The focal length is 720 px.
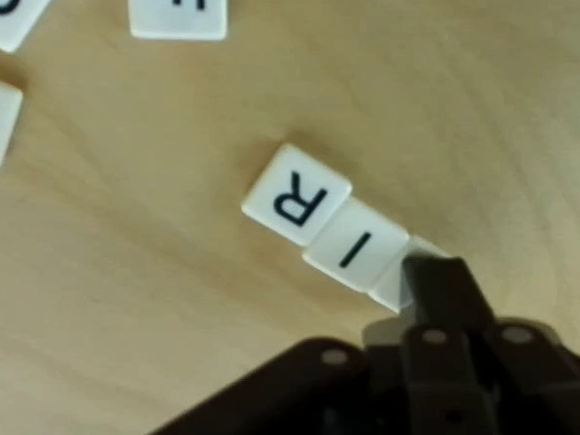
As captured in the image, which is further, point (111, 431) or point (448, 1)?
point (111, 431)

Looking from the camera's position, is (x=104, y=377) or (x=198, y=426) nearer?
(x=198, y=426)

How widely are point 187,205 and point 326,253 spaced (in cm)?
3.4

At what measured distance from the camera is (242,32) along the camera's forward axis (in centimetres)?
14.7

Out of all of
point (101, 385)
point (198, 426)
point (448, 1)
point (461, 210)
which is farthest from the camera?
point (101, 385)

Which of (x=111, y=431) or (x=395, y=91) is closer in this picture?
(x=395, y=91)

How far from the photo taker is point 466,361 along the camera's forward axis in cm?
11.9

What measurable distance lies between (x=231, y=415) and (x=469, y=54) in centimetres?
9.0

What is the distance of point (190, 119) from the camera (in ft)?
0.51

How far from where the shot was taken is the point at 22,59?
14.9 cm

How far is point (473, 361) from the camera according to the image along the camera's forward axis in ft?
0.41

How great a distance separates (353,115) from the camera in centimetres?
15.5

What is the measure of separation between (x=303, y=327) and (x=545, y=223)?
0.06 m

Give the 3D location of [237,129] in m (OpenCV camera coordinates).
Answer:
(-0.011, -0.019, 0.156)

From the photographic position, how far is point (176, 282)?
0.17 metres

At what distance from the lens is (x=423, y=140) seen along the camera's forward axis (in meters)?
0.16

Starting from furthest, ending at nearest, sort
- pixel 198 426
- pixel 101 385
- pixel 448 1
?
pixel 101 385 > pixel 448 1 > pixel 198 426

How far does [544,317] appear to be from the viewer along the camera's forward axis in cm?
18.1

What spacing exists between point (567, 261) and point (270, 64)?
8.7 centimetres

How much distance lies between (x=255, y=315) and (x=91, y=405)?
0.05 m

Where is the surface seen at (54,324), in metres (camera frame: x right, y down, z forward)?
(-0.058, 0.026, 0.178)

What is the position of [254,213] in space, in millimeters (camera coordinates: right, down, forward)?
(-8, -1, 162)

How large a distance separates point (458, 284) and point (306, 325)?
0.148ft
